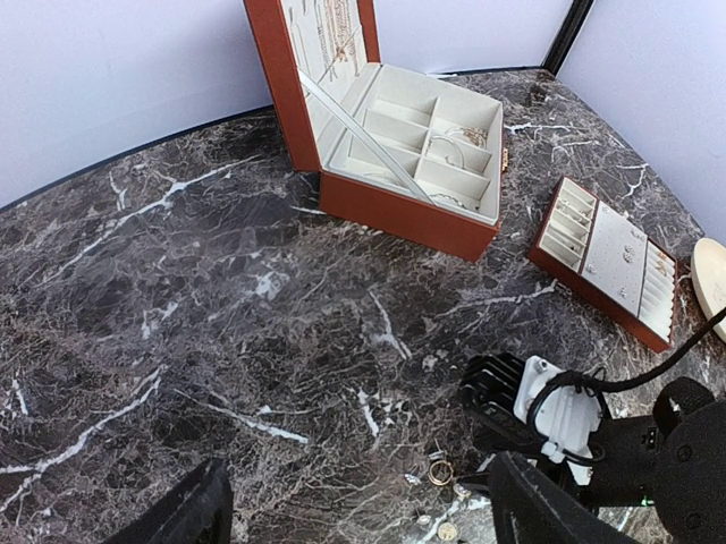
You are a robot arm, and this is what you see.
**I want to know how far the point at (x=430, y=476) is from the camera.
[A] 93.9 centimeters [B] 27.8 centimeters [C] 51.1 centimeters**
[B] 27.8 centimeters

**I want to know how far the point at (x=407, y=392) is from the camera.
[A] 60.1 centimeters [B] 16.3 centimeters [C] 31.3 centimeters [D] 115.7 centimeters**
[C] 31.3 centimeters

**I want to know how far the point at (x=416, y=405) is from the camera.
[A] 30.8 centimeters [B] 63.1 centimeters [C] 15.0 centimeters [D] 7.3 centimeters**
[A] 30.8 centimeters

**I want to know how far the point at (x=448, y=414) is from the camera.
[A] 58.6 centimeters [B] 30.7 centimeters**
[B] 30.7 centimeters

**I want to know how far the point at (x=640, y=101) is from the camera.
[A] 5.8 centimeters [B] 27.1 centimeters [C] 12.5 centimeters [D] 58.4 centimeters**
[D] 58.4 centimeters

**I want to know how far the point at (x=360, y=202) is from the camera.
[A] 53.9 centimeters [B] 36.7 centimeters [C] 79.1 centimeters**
[B] 36.7 centimeters

